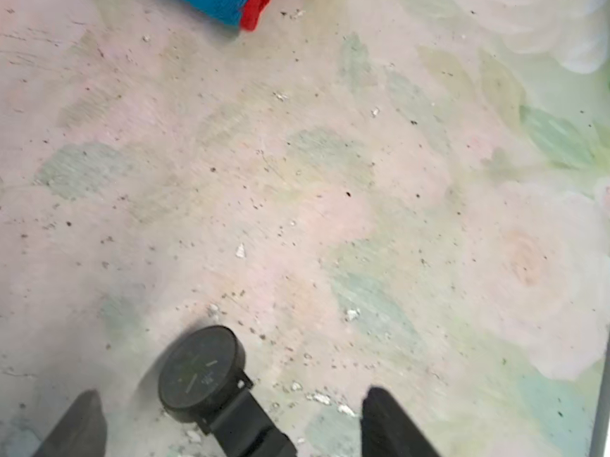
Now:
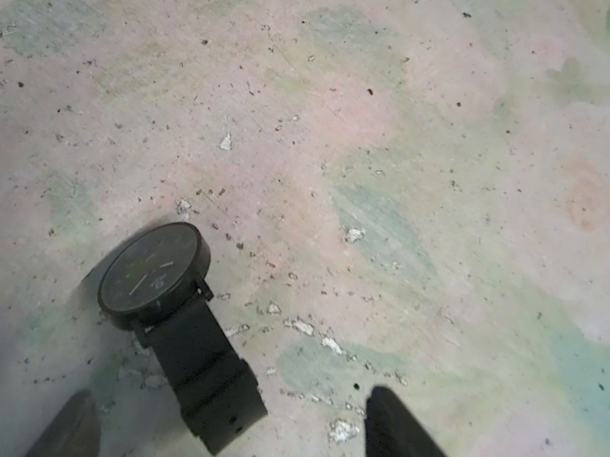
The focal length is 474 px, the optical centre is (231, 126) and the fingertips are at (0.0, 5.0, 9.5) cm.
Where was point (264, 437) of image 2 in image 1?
out of view
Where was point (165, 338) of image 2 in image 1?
[221, 426]
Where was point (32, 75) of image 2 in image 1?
[77, 215]
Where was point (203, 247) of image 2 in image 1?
[239, 345]
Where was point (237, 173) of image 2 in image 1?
[252, 276]
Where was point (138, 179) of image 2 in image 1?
[174, 292]
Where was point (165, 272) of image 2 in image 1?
[211, 370]
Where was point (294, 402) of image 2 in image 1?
out of view
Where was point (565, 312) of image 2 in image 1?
[524, 356]
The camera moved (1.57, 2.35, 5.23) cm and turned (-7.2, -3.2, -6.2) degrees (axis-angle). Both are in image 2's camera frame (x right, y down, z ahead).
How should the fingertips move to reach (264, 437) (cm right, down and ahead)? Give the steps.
Same point in image 1: out of view, so can't triangulate
Depth ≈ 16.6 cm
Right of the camera ≈ 1.2 cm
Down from the camera ≈ 10.2 cm
From the fingertips = (right, down, depth) - fingertips = (1.2, 10.2, 16.6) - (0.0, 5.0, 9.5) = (1.2, 5.2, 7.1) cm
Would closing now pinch that exact spot? no
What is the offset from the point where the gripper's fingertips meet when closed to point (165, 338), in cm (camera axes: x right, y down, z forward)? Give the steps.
Same point in image 1: (221, 426)
Lens distortion: small
With the camera's turn undone = (221, 426) rotated by (7.2, 3.2, 6.2) degrees = (220, 347)
Parallax in x = 220 - 165 = 55 px
Pixels from centre = 220 - 231 = -11 px
Depth = (focal length × move right - pixels from centre × move ahead) / parallax = (474 × 1.57 - (-11) × 5.23) / 55 = (744.18 - (-57.53)) / 55 = 801.71 / 55 = 14.6 cm
Right of the camera ≈ -2.0 cm
Down from the camera ≈ 6.1 cm
From the fingertips = (right, down, depth) - fingertips = (-2.0, 6.1, 14.6) - (0.0, 5.0, 9.5) = (-2.0, 1.1, 5.1) cm
Would closing now pinch that exact spot? no
